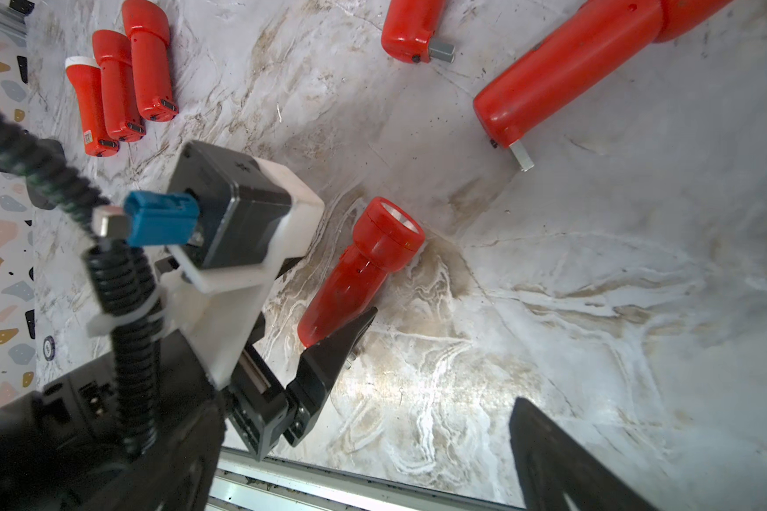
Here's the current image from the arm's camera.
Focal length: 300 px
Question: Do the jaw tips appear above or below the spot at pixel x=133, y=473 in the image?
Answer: Above

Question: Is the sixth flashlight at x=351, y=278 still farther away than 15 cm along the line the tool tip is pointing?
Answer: No

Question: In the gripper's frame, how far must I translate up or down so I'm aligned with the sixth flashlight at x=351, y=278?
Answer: 2.4 cm down

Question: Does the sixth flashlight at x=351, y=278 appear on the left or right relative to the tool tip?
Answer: left

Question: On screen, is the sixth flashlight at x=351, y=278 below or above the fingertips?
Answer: Above

